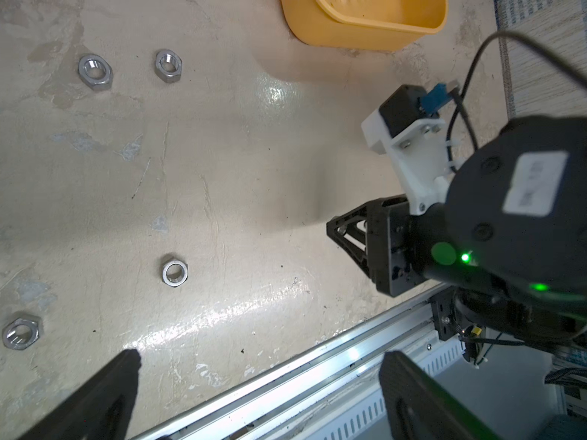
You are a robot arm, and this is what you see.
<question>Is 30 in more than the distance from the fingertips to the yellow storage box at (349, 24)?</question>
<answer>yes</answer>
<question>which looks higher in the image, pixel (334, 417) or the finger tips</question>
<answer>The finger tips are higher in the image.</answer>
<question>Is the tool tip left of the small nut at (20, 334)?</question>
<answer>no</answer>
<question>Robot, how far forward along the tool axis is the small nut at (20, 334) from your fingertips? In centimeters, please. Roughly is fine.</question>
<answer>Around 8 cm to go.</answer>
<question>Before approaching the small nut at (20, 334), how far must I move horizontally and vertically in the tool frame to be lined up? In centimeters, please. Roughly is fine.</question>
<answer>Go 19 cm left and 8 cm down.</answer>
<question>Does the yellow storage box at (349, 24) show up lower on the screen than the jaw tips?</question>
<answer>No.</answer>
